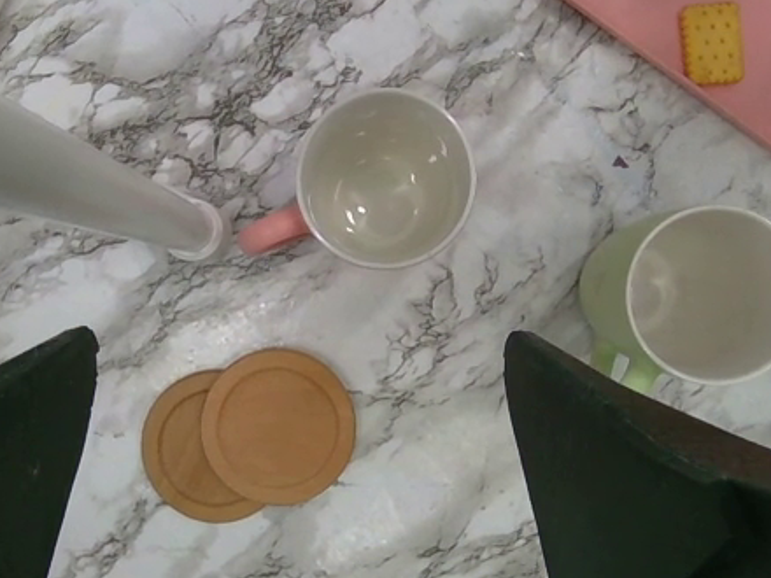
[request] Which side is the pale green mug near [696, 291] on compared to the pink mug near [384, 165] in the image, right or left?
[A] left [B] right
[reply] B
[request] Toward the pink mug near [384, 165] in the image: is the square cracker moved up or down?
[A] down [B] up
[reply] A
[request] Is the square cracker over 2.2 cm across?
[A] No [B] Yes
[reply] B
[request] Imagine someone sliding the square cracker over to the pink mug near [384, 165]. Right or left, in the image?
[A] left [B] right
[reply] A
[request] On screen, relative to the pale green mug near [696, 291], is the square cracker up or down?
[A] down [B] up
[reply] B
